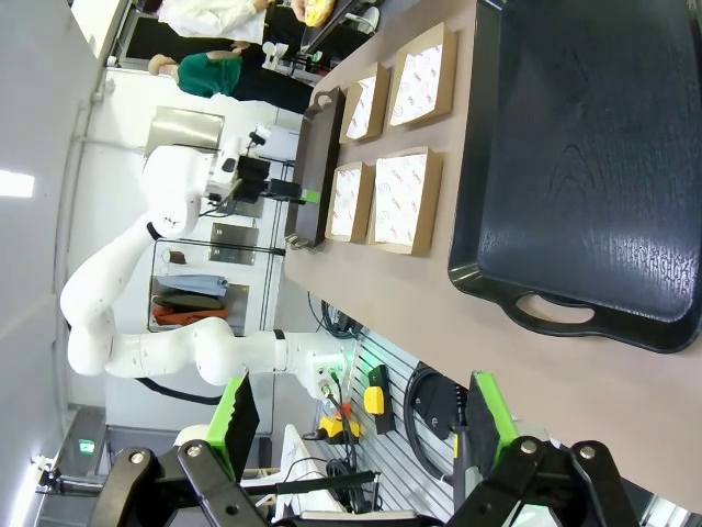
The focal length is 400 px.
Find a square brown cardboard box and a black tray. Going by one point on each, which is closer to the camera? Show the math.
Square brown cardboard box: pixel (359, 230), depth: about 70.1 cm
Black tray: pixel (320, 131), depth: about 93.6 cm
Compare the depths: 70.1 < 93.6
Answer: square brown cardboard box
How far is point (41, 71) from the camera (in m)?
1.879
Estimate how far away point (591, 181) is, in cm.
29.5
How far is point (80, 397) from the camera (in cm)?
335.6
